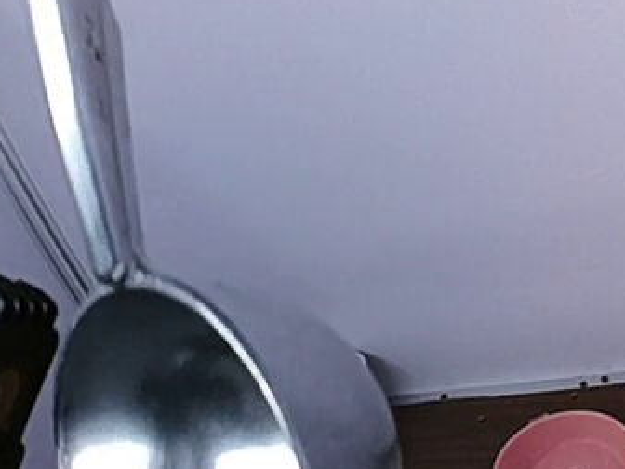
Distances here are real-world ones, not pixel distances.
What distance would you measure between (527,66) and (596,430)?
33.3cm

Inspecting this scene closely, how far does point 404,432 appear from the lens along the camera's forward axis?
69.0 cm

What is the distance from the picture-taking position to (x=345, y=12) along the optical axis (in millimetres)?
589

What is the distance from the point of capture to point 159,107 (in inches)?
28.84

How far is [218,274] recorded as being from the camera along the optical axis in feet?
2.673

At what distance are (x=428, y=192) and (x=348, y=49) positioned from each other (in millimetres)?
166

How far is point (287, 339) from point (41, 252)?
911mm

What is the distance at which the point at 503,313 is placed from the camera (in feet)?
2.178

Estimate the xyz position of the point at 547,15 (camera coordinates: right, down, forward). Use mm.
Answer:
(203, -197, 510)

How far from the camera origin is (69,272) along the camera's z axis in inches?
35.99

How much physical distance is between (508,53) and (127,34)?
1.409ft

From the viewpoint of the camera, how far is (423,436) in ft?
2.212

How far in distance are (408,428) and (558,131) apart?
373 millimetres

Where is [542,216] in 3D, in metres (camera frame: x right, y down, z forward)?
(0.226, -0.021, 0.597)

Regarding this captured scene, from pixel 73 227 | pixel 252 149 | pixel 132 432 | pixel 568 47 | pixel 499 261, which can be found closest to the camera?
pixel 132 432

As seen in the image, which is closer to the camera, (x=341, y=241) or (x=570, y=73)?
(x=570, y=73)

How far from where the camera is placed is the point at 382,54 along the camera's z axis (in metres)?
0.594

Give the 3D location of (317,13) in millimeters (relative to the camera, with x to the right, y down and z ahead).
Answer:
(3, -219, 602)

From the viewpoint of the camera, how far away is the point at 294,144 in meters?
0.682

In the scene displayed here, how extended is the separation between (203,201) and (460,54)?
14.23 inches

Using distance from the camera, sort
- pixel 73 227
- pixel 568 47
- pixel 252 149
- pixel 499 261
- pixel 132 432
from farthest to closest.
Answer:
pixel 73 227, pixel 252 149, pixel 499 261, pixel 568 47, pixel 132 432

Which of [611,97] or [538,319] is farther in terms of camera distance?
[538,319]

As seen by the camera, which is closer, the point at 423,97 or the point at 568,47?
the point at 568,47
